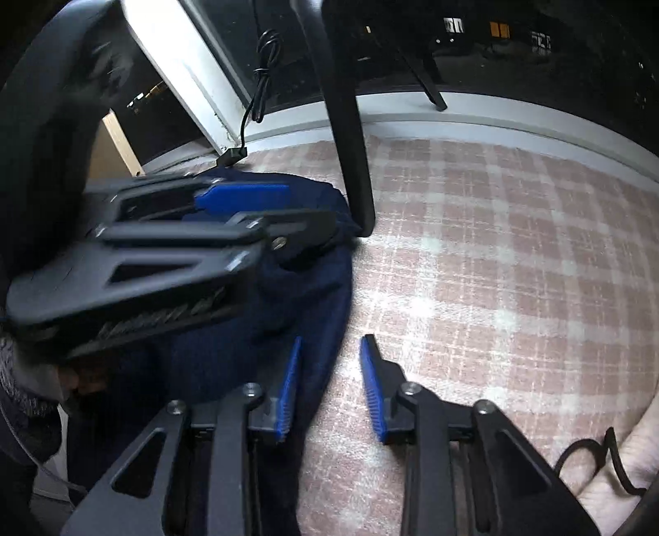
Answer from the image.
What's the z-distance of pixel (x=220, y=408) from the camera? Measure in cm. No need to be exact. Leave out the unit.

7

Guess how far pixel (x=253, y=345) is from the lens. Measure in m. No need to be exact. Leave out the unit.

0.14

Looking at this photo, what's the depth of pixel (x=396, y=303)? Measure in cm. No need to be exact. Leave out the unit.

14

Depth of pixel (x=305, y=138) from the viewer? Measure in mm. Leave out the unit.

263

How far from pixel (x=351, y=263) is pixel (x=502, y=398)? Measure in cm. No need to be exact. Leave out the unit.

12

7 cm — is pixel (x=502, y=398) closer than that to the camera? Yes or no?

no

